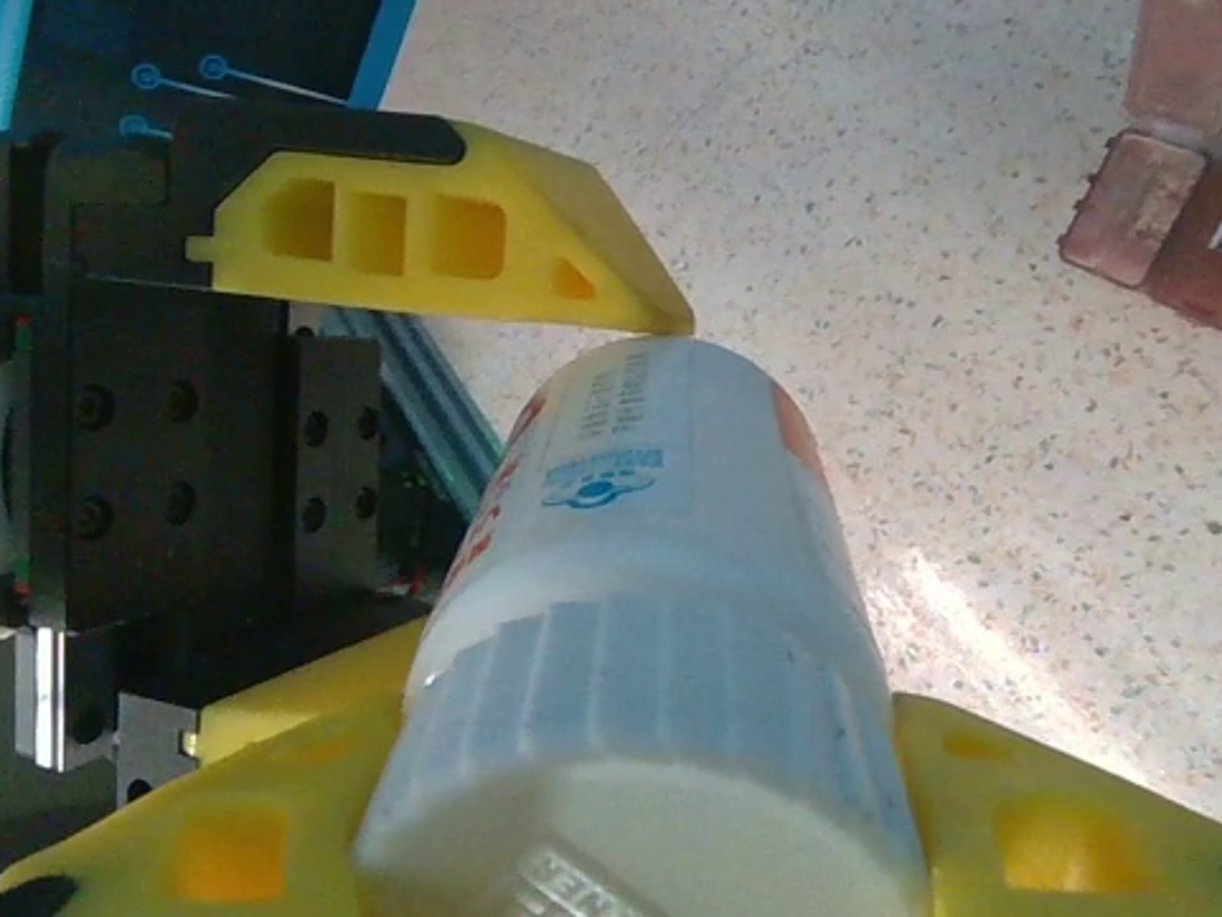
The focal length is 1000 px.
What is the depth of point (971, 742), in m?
0.081
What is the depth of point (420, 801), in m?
0.064
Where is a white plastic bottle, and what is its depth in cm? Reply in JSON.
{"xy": [641, 791], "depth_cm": 6.2}
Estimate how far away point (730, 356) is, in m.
0.126
